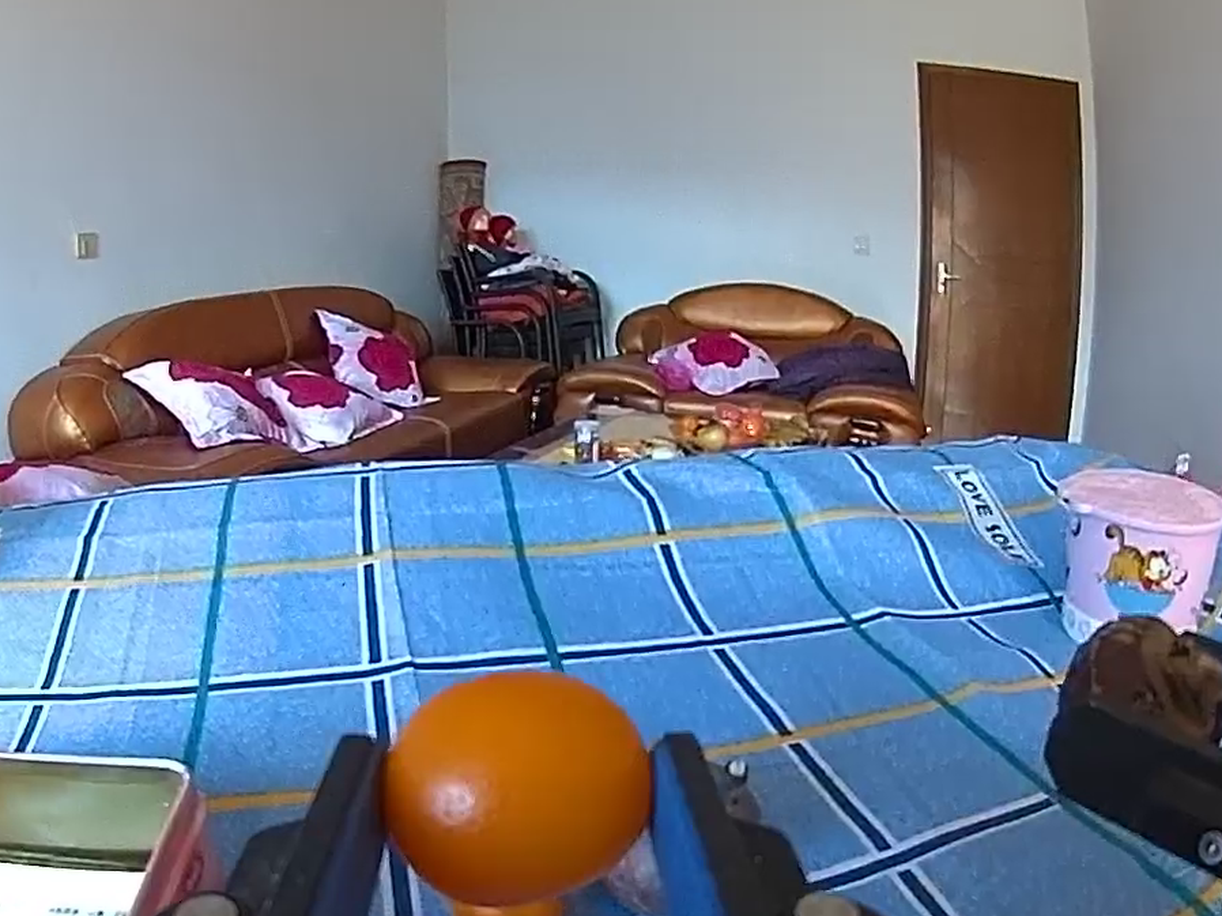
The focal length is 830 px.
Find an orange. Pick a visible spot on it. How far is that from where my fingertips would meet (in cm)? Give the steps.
Where the fingertips would meet: pixel (514, 763), depth ≈ 13.1 cm
Orange: pixel (513, 780), depth ≈ 10.6 cm
Ahead = object depth - fingertip depth = 10.6 - 13.1 = -2.5 cm
Right of the fingertips ≈ 0.0 cm
Down from the fingertips ≈ -0.4 cm
Total distance = sqrt(ahead^2 + right^2 + down^2) = sqrt((-2.5)^2 + 0.0^2 + (-0.4)^2) = 2.5 cm
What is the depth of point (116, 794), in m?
0.224
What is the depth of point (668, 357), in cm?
345.1
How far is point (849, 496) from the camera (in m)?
0.474
